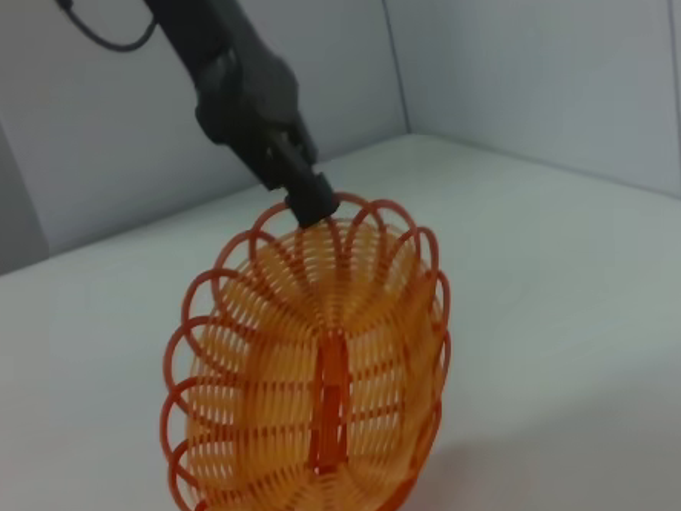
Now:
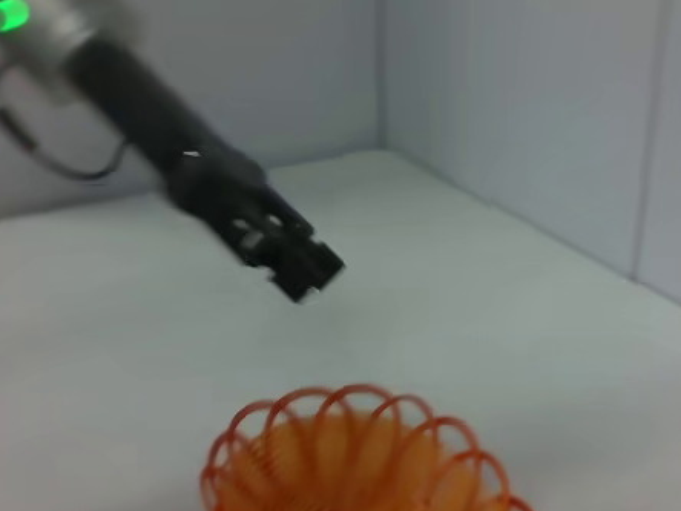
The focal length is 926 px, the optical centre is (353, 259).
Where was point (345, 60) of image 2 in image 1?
[360, 52]
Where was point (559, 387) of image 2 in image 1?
[625, 303]
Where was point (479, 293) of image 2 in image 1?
[530, 237]
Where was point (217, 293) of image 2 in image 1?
hidden
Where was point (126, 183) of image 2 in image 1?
[170, 203]
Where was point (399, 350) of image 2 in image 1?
[462, 298]
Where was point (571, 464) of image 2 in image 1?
[651, 365]
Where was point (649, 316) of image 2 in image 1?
out of view
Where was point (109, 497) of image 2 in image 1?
hidden
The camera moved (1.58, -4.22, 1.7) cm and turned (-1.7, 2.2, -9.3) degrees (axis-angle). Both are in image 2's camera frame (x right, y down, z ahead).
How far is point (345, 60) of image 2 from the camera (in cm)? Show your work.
Same point in image 1: (360, 52)
Lens distortion: small
With the camera's turn undone = (360, 52) rotated by (1.7, -2.2, 9.3) degrees = (360, 24)
Parallax in y = 24 − 60 = -36 px
Pixels from centre = 24 − 259 = -235 px
Depth = (focal length × move down − pixels from centre × move ahead) ÷ parallax = (926 × (-4.22) − (-235) × 1.7) ÷ (-36) = (-3907.72 − (-399.5)) ÷ (-36) = -3508.22 ÷ (-36) = 97.5 cm
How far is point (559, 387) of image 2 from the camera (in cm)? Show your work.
Same point in image 1: (625, 303)
Lens distortion: small
With the camera's turn undone = (625, 303) rotated by (1.7, -2.2, 9.3) degrees = (578, 315)
Parallax in y = 315 − 387 = -72 px
Pixels from centre = 315 − 259 = 56 px
Depth = (focal length × move down − pixels from centre × move ahead) ÷ parallax = (926 × (-4.22) − 56 × 1.7) ÷ (-72) = (-3907.72 − 95.2) ÷ (-72) = -4002.92 ÷ (-72) = 55.6 cm
